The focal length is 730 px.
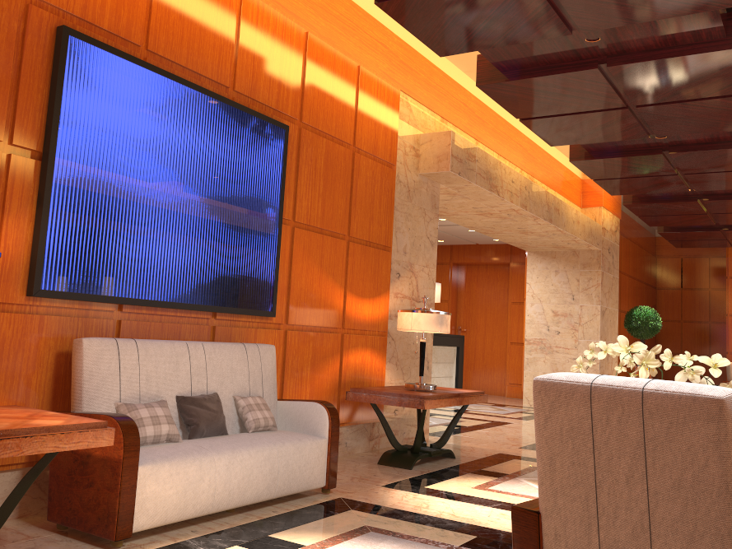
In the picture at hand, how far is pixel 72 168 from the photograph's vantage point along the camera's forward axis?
386 centimetres

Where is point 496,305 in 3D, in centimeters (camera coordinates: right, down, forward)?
(271, 64, 1523)

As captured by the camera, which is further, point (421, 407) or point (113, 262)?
point (421, 407)

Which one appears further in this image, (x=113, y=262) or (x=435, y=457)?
(x=435, y=457)

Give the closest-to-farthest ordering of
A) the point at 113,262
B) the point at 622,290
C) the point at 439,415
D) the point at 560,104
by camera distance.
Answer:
the point at 113,262 → the point at 560,104 → the point at 439,415 → the point at 622,290

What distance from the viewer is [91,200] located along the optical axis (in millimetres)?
3974

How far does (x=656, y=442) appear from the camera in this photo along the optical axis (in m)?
1.83

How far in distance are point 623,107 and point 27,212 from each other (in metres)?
5.35

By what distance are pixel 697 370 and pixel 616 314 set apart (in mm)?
10670

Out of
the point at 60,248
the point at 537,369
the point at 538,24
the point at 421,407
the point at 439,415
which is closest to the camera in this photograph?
the point at 60,248

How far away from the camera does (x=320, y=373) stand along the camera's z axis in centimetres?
597

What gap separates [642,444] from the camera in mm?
1853

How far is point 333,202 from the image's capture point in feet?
20.1

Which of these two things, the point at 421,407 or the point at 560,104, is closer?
the point at 421,407

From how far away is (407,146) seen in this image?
733 centimetres

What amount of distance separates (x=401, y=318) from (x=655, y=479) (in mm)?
4349

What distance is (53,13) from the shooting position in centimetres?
383

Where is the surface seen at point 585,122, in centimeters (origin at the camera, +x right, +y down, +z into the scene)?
(218, -152, 729)

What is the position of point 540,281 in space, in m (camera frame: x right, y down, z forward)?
(3.10, 0.13, 13.08)

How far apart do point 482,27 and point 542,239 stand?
6861mm

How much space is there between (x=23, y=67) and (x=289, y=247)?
95.3 inches

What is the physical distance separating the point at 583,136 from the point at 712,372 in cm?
501

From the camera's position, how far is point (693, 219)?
1222 centimetres
